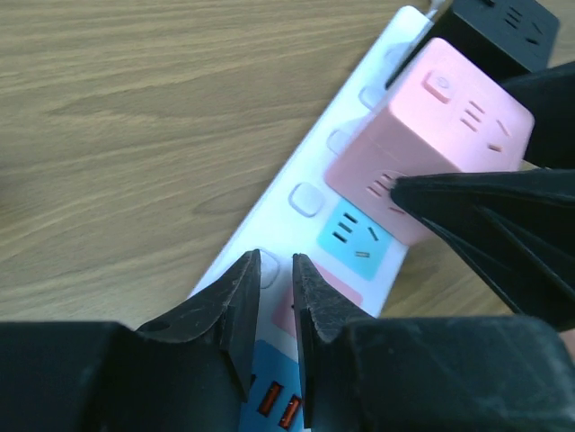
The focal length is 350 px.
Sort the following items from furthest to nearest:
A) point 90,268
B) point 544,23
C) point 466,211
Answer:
point 544,23, point 90,268, point 466,211

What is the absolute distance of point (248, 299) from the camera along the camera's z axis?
113mm

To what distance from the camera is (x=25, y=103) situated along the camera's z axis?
175 mm

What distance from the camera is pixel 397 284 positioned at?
20.6 cm

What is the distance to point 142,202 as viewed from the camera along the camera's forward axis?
17.7cm

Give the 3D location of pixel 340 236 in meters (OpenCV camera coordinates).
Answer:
(0.025, 0.008, 0.174)

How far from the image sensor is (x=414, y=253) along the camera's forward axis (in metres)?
0.22

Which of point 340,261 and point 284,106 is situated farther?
point 284,106

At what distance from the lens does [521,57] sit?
169mm

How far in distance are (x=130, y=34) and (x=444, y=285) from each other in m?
0.24

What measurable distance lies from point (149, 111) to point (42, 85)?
5.3 centimetres

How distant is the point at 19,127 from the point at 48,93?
0.078 ft

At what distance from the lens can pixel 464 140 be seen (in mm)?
136

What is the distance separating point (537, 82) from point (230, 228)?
15.9cm

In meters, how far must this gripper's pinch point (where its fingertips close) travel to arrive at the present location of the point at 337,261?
0.03

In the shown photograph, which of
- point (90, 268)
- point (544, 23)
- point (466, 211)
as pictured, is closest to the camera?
point (466, 211)

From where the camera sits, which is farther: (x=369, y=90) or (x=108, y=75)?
(x=369, y=90)

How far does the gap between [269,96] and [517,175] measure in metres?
0.15

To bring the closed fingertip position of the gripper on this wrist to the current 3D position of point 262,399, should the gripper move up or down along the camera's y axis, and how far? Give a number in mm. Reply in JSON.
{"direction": "down", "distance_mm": 55}

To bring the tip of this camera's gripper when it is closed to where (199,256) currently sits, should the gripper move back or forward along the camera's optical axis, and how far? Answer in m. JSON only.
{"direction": "forward", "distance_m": 0.028}

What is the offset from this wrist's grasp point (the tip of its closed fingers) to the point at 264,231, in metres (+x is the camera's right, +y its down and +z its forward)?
(-0.006, -0.011, 0.018)

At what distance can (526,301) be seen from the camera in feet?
0.41

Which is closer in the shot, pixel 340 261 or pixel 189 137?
pixel 340 261

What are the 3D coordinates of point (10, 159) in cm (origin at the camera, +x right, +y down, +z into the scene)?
(-13.2, -2.9, 16.4)

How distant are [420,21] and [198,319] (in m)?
0.27

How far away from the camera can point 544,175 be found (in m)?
0.11

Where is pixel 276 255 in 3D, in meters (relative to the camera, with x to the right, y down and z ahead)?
(-0.006, 0.016, 0.162)
